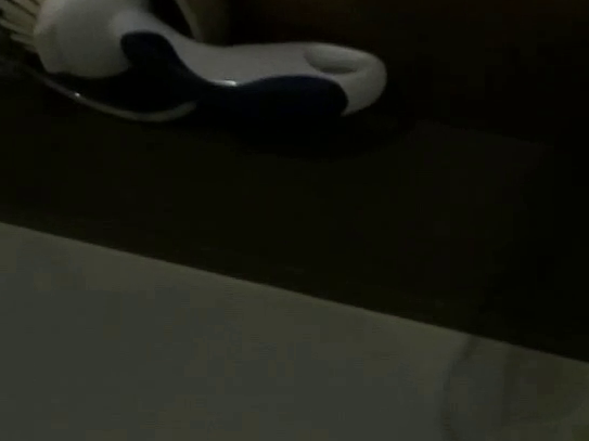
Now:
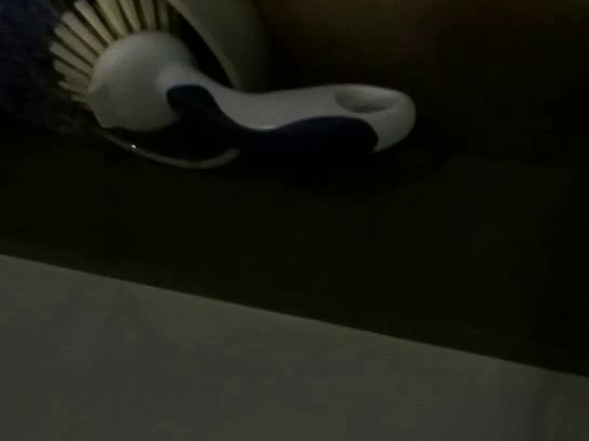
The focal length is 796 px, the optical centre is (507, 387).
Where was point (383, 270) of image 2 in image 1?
[346, 238]
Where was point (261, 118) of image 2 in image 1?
[225, 73]
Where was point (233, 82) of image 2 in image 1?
[194, 33]
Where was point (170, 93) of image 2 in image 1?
[125, 40]
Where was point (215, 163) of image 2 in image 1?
[166, 116]
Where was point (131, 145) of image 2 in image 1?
[74, 93]
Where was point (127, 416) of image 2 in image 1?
[69, 382]
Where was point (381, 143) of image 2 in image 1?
[350, 106]
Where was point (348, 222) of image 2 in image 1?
[309, 186]
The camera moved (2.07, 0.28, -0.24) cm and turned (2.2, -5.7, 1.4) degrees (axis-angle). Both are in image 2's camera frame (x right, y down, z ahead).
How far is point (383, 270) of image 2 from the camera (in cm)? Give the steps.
Same point in image 1: (346, 238)
Lens distortion: small
With the camera's turn undone = (346, 238) rotated by (-2.2, 5.7, -1.4) degrees = (425, 274)
Parallax in x = 425 - 383 = 42 px
Pixels from centre = 425 - 507 = -82 px
Depth = (focal length * move right - pixels from centre * move ahead) / parallax = (796 * 2.07 - (-82) * (-0.24)) / 42 = (1647.72 - 19.68) / 42 = 1628.04 / 42 = 38.8 cm
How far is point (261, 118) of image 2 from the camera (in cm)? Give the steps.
Same point in image 1: (225, 73)
Lens distortion: small
With the camera's turn undone = (225, 73) rotated by (-2.2, 5.7, -1.4) degrees = (308, 122)
Parallax in x = 308 - 261 = 47 px
Pixels from centre = 308 - 507 = -199 px
Depth = (focal length * move right - pixels from centre * move ahead) / parallax = (796 * 2.07 - (-199) * (-0.24)) / 47 = (1647.72 - 47.76) / 47 = 1599.96 / 47 = 34.0 cm
